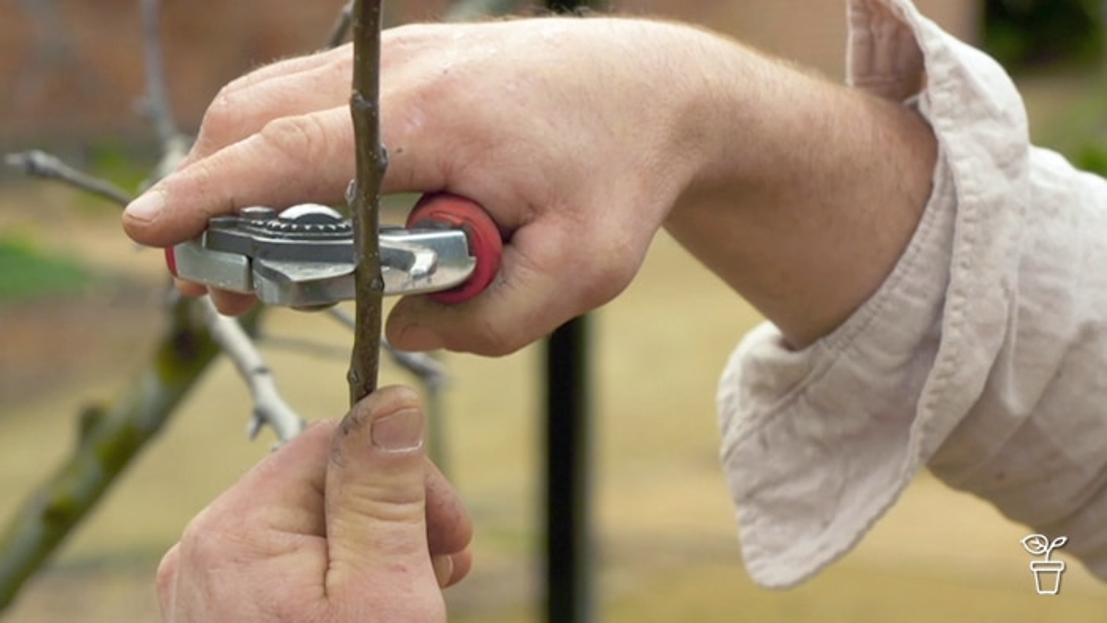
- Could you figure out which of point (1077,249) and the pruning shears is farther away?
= point (1077,249)
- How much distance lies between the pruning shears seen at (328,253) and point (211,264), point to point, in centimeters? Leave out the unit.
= 3.5
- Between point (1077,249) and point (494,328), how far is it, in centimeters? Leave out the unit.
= 26.3
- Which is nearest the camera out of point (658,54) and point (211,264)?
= point (211,264)
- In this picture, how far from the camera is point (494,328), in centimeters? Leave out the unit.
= 60.4
